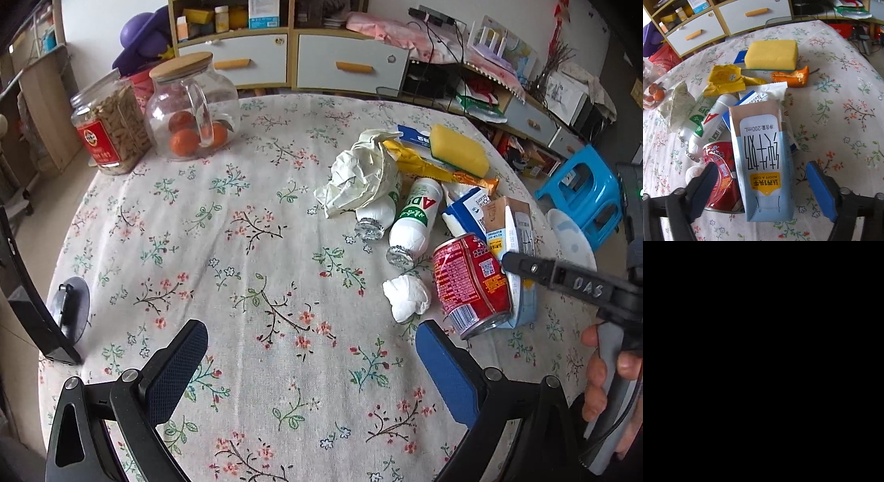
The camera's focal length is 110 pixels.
Operator: What is the distance between the camera and point (824, 103), in mm? Return JSON.
Robot: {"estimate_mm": 192}
Operator: Ranking the red can @ (721, 176) and point (765, 90) by distance from the camera, which comes out farther? Return JSON.
Robot: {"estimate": "point (765, 90)"}
Operator: distance from camera to the blue milk carton @ (762, 158), in mm? Return JSON.
Robot: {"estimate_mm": 107}
